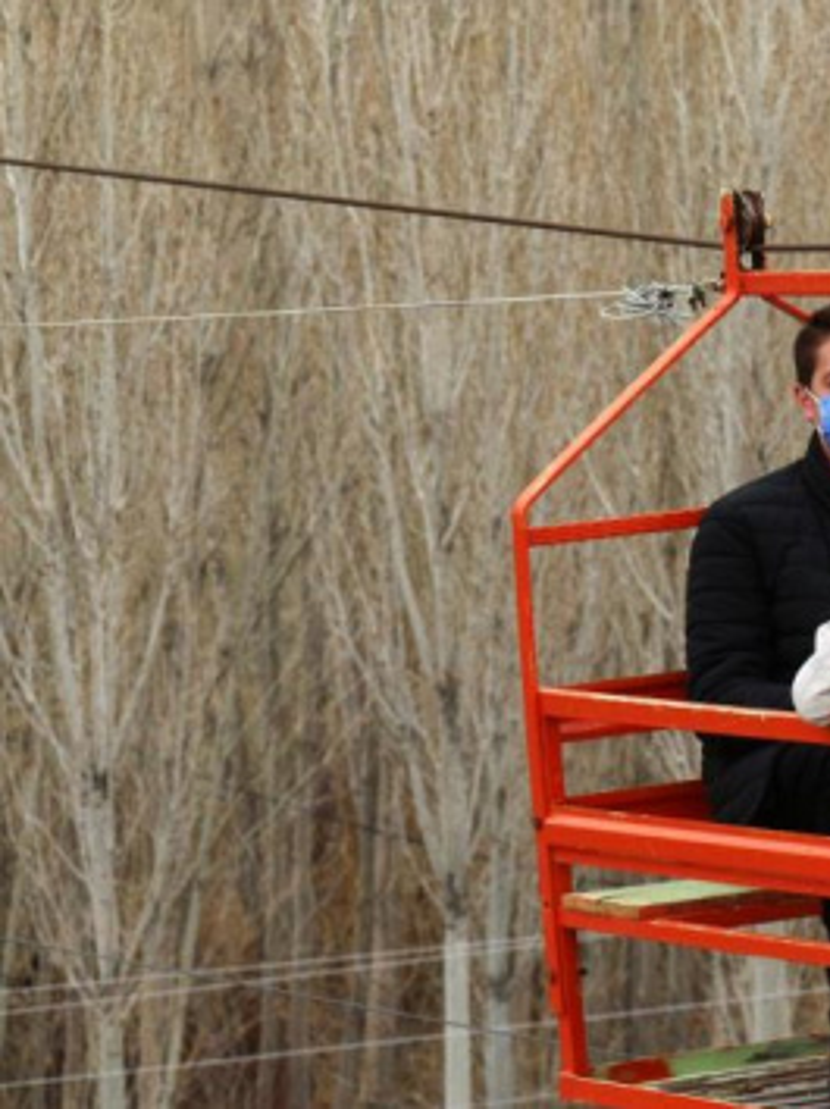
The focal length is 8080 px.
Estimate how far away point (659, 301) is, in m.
15.83
